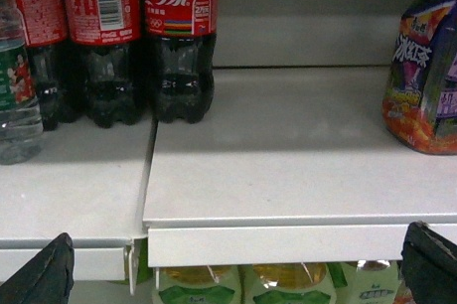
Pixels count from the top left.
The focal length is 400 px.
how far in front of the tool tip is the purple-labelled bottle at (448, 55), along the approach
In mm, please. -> 282 millimetres.
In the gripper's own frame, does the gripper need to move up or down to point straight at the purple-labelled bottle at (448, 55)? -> Down.
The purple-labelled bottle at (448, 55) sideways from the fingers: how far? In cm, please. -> Right 21.4 centimetres.
